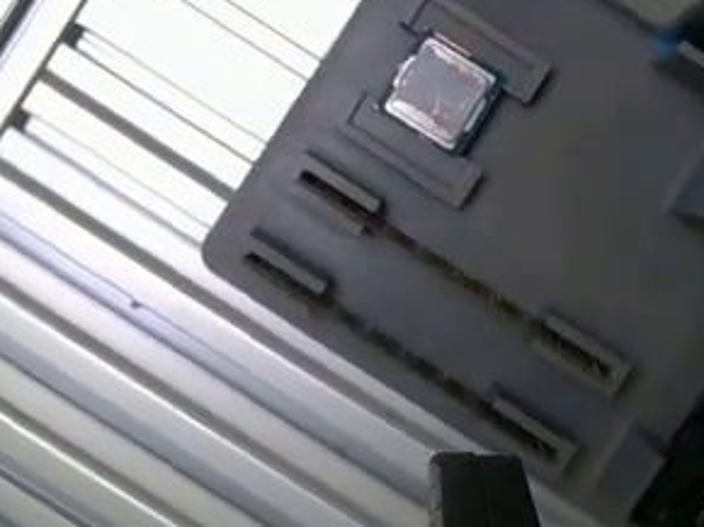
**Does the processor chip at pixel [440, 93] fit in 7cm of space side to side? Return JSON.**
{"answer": true}

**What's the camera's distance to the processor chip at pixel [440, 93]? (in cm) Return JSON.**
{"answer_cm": 36.0}

